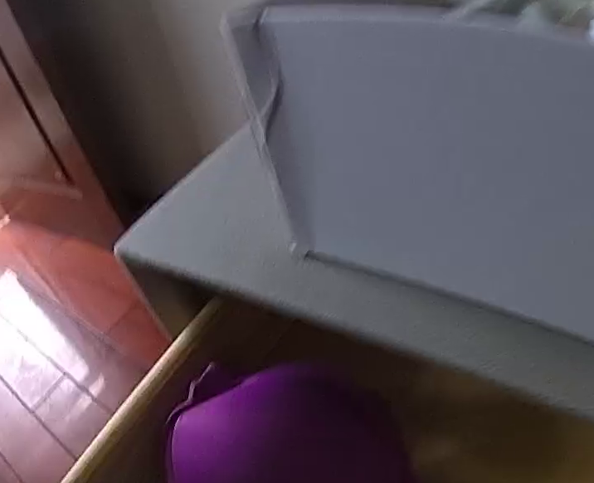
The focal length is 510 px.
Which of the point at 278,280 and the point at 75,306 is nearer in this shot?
the point at 278,280

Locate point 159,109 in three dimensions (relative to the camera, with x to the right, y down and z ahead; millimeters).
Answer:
(-255, -262, 938)

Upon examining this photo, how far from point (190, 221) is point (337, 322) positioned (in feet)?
0.320

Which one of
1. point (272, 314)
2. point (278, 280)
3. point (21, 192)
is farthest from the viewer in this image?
point (21, 192)

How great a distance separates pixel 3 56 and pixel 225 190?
98.9 cm

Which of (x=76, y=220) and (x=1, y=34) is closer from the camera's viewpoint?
(x=1, y=34)

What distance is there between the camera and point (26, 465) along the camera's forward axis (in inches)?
33.52

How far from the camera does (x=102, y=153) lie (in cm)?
117.5

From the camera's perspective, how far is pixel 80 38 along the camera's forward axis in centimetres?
90.6

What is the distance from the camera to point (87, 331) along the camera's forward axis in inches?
43.07

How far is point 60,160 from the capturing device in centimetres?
111.1

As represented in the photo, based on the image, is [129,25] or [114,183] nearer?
[129,25]

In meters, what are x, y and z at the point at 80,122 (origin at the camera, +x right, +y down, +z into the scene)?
(-0.457, -0.278, 1.027)

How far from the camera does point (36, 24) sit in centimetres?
92.2

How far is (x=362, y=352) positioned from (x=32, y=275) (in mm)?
1259

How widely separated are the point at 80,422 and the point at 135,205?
0.568 metres

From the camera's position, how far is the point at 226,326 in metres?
0.295

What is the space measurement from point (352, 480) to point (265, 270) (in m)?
0.101

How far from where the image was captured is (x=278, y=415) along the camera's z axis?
217 millimetres

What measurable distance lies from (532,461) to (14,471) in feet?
3.240

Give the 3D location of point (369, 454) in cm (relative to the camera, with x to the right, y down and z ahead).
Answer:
(3.4, 9.6, 21.7)

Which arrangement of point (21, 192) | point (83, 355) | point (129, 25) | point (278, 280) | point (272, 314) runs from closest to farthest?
point (278, 280) < point (272, 314) < point (129, 25) < point (83, 355) < point (21, 192)

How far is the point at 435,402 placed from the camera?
11.39 inches
